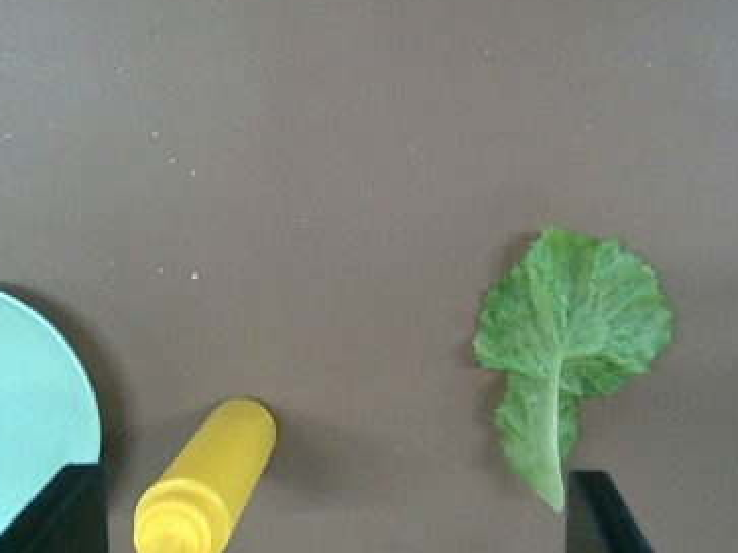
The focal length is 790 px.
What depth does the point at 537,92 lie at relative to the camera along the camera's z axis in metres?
0.490

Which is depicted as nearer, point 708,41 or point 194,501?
point 194,501

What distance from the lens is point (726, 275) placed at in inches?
19.87

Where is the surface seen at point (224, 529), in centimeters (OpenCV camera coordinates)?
(-7.1, 12.4, 40.5)

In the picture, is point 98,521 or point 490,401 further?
point 490,401

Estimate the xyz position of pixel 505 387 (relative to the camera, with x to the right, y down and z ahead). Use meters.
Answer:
(0.090, 0.072, 0.526)

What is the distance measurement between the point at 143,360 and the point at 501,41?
0.314m

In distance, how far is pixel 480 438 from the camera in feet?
1.748

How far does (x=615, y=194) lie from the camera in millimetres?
500

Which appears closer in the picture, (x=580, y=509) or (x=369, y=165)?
(x=580, y=509)

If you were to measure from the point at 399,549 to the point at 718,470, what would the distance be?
22.0 cm

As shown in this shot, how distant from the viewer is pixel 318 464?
54.1 centimetres

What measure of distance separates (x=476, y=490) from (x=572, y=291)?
15.1cm

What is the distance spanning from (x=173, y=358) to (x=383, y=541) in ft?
0.613

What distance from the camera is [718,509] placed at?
53.2cm

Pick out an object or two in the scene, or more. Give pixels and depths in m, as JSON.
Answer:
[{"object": "lettuce", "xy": [570, 340], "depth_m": 0.496}]

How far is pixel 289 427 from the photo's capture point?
1.763 ft

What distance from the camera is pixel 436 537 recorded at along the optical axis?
1.790 feet
